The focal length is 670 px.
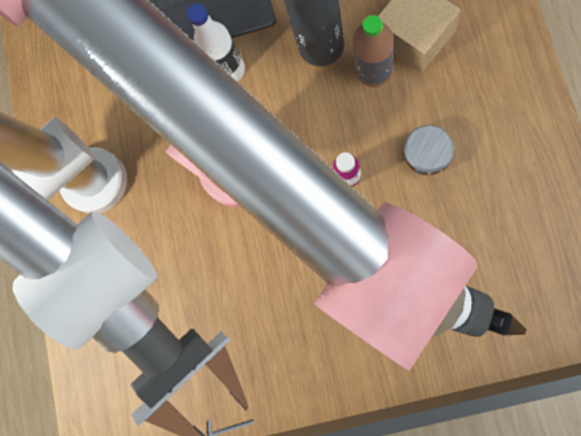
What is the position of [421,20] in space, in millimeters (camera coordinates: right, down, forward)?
(225, -341, 1146)

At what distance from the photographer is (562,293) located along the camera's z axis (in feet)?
3.679

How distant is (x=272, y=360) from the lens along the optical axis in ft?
3.830

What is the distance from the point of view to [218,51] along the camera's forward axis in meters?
1.126

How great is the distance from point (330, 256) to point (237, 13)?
806 mm

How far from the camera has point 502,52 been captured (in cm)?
120.4

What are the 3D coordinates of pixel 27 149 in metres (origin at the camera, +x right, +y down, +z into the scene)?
(-0.356, -0.093, 0.915)

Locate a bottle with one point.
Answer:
(373,52)

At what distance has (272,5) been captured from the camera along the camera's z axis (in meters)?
1.278

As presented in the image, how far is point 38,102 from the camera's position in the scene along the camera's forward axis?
1.311 m

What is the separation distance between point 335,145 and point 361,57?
0.177 metres

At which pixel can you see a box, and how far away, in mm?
(419, 23), 1145 mm

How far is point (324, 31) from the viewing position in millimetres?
1109

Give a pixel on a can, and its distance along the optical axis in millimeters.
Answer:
(428, 150), 1156 millimeters

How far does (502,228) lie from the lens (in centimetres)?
115.2
